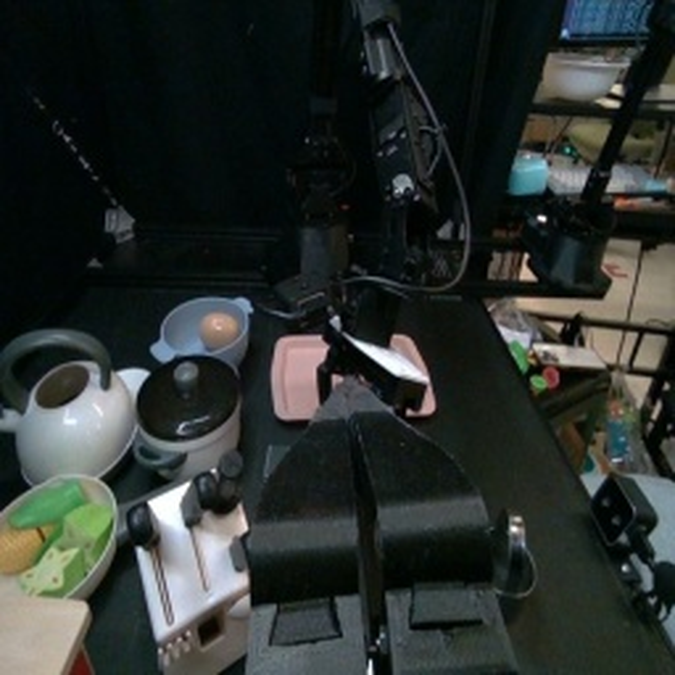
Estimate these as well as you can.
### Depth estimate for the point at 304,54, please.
Approximately 86.4 centimetres.

